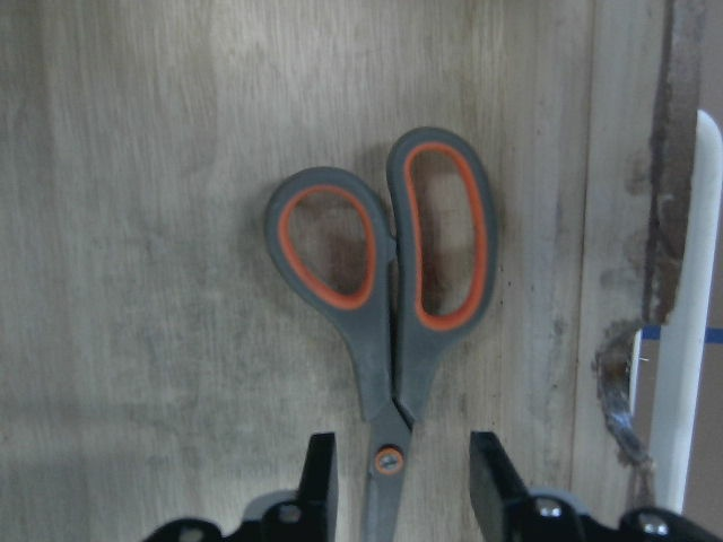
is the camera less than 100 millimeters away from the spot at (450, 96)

No

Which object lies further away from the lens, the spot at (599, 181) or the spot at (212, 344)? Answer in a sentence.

The farther one is the spot at (212, 344).

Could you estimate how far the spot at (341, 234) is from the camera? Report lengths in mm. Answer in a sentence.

I'd say 188 millimeters.

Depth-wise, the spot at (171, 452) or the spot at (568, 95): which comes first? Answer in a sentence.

That's the spot at (568, 95).

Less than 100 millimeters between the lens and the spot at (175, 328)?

No

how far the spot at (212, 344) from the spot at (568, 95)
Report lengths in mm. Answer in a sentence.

They're about 143 millimeters apart.

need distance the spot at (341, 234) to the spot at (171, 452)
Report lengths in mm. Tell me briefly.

approx 102 millimeters

